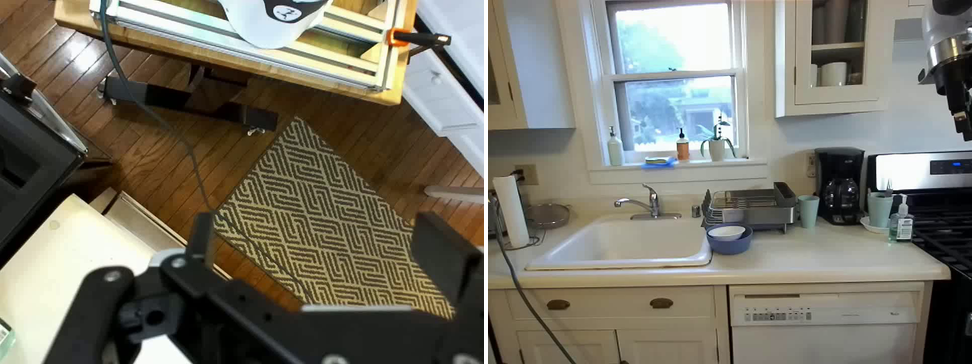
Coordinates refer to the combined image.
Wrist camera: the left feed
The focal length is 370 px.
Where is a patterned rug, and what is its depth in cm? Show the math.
Position in the image: (322, 222)
Edges: (297, 298), (386, 201)
Span in the image = sqrt((386 - 297)^2 + (298 - 201)^2) = 132 px
Real span: about 58.0 cm
Depth = focal length * real span / span in the image = 370 * 58.0 / 132 = 162.6 cm
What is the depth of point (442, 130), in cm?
129.2
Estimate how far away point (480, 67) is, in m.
0.990
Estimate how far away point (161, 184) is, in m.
1.407
